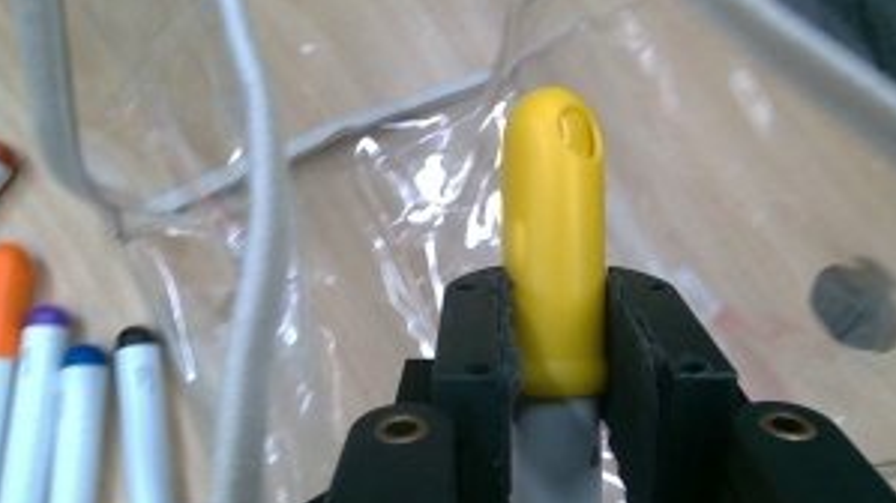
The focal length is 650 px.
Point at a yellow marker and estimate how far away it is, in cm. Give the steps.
Location: (549, 166)
Opposite edges: (505, 243), (604, 241)
Size in the image = √((604 - 505)² + (243 - 241)²) = 99 px
Real size ≈ 1.7 cm
Depth = focal length · real size / size in the image = 650 · 1.7 / 99 = 11.2 cm
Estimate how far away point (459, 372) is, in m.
0.08
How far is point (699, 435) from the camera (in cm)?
7.6
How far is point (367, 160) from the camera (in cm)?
30.3
